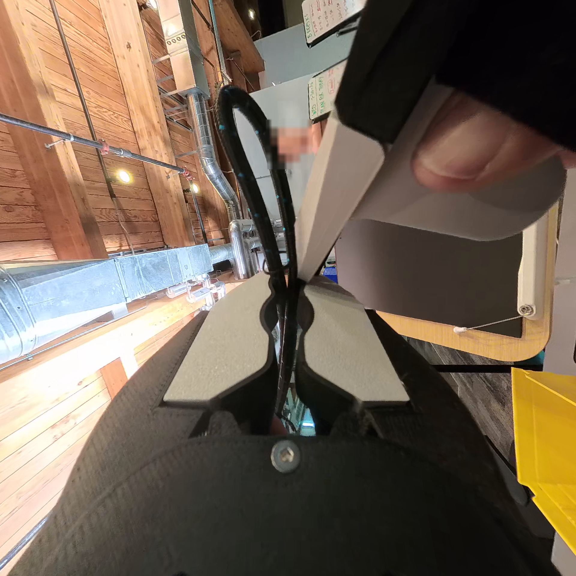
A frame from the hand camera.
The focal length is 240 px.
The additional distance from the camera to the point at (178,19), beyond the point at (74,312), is 127 centimeters.
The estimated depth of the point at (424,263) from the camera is 37 centimeters.
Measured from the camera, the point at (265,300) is 10 centimeters away.
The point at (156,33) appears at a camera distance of 334 centimeters.
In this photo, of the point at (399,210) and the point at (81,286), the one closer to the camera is the point at (399,210).
